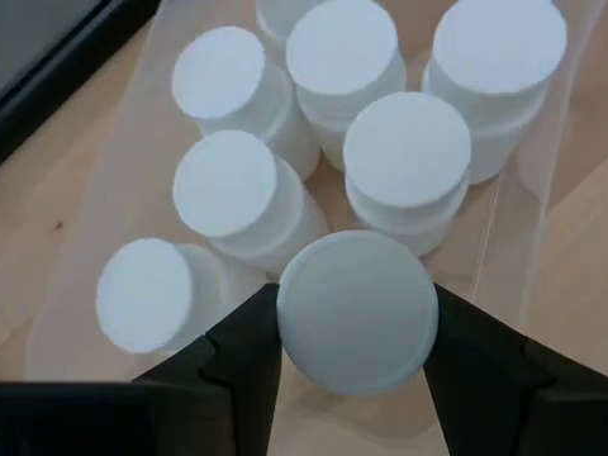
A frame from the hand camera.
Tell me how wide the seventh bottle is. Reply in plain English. 35 mm, roughly.
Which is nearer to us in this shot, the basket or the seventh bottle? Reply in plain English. Going with the seventh bottle.
